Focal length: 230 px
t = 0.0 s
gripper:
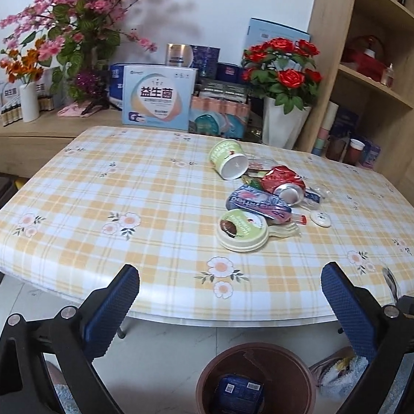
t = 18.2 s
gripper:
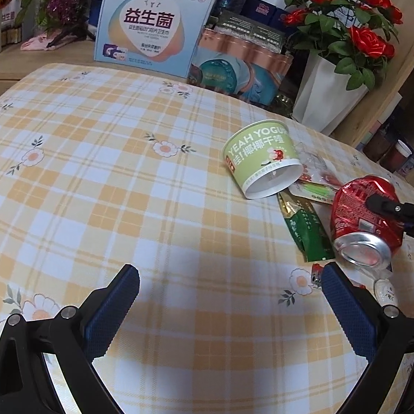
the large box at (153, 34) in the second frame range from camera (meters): 0.402
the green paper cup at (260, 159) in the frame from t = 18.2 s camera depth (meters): 0.214
